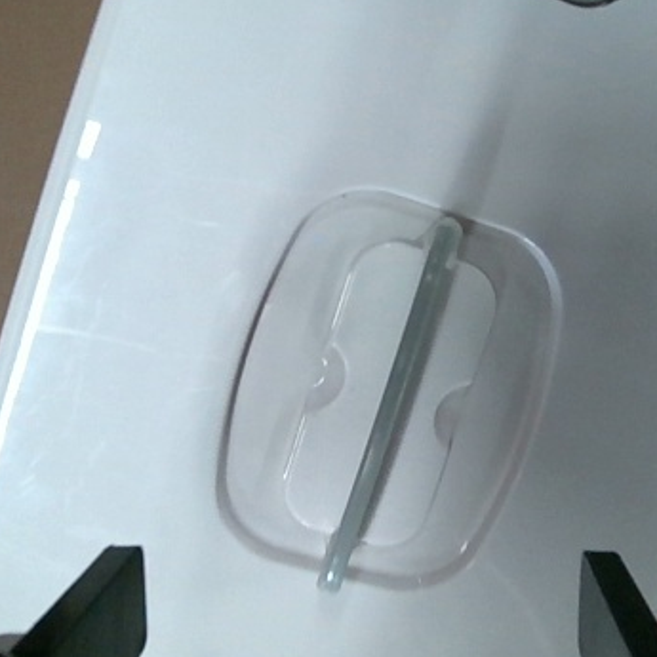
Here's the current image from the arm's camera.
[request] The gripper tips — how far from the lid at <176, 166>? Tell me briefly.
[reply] 132 mm, roughly.
